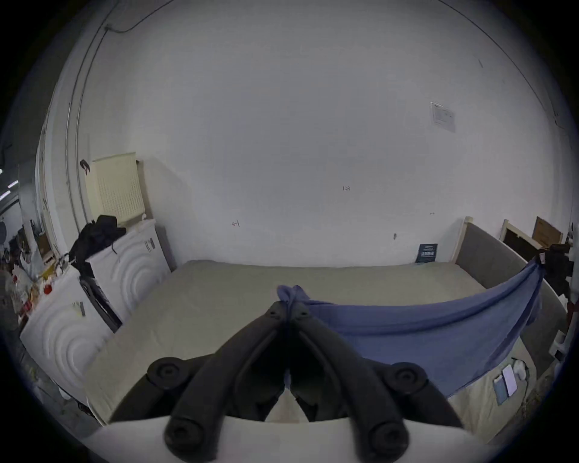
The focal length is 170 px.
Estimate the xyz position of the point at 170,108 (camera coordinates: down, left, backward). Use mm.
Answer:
(-797, 766, -723)

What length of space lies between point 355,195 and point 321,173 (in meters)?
0.222

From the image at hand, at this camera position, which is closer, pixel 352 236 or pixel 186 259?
pixel 352 236

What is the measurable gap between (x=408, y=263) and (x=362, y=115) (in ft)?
3.137

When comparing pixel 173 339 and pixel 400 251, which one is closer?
pixel 173 339

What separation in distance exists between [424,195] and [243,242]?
1160 mm

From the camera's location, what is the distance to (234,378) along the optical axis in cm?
4.3

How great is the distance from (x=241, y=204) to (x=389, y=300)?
0.933 m

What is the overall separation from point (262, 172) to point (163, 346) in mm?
951

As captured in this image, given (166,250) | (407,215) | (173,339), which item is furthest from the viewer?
(166,250)

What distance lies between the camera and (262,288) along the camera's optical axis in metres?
0.839

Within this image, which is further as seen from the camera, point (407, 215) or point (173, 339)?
point (407, 215)

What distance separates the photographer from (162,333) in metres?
0.519

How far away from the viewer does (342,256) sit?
1.008m

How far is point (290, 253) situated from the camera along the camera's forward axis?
3.395ft

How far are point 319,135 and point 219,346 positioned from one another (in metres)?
1.031

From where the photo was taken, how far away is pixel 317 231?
3.167ft

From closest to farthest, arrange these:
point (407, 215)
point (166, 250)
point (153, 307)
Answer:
point (153, 307) < point (407, 215) < point (166, 250)

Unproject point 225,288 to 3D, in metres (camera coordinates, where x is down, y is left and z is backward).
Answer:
(0.298, 0.337, -0.830)

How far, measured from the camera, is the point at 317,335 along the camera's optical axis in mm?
72

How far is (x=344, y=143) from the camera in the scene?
767 millimetres

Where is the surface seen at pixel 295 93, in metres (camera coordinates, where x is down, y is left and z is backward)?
(-0.701, -0.028, -0.682)

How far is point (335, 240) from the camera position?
3.199 ft
